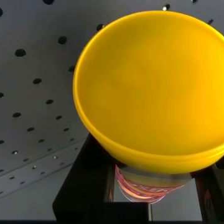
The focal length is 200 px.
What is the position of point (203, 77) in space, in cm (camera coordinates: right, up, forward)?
(3.3, 1.3, 7.1)

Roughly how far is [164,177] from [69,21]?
12.6 cm

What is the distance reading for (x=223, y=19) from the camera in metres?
0.206

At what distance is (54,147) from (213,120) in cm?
20.9

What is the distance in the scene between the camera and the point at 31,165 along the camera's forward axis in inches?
9.88

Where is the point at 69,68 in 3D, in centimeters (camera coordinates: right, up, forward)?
(-3.4, 3.7, 17.6)

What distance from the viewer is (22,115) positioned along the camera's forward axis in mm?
192

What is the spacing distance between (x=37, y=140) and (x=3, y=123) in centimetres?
4.4

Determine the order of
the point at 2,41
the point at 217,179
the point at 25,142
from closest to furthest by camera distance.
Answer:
the point at 217,179, the point at 2,41, the point at 25,142

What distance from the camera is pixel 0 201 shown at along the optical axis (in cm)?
26.4

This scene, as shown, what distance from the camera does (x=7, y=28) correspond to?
138 millimetres

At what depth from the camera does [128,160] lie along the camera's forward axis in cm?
6.9

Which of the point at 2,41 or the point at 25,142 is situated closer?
the point at 2,41

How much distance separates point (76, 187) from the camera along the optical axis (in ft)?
0.241

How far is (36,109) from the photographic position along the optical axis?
0.642 feet

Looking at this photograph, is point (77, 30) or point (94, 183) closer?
point (94, 183)

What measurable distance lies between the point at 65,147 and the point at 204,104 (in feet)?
0.691
